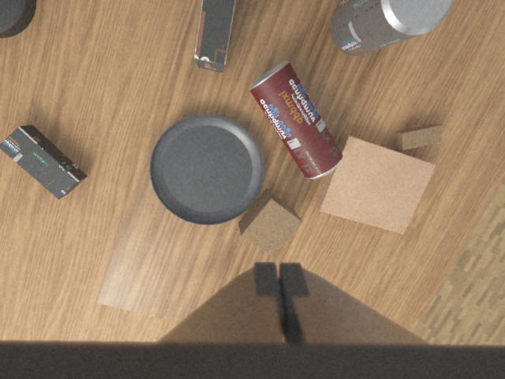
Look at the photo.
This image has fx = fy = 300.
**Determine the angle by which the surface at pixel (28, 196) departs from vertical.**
~90 degrees

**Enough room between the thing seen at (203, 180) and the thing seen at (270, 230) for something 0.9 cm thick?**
no

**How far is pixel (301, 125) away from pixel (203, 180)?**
~14.2 cm

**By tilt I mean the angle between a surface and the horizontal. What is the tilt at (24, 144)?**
~0 degrees

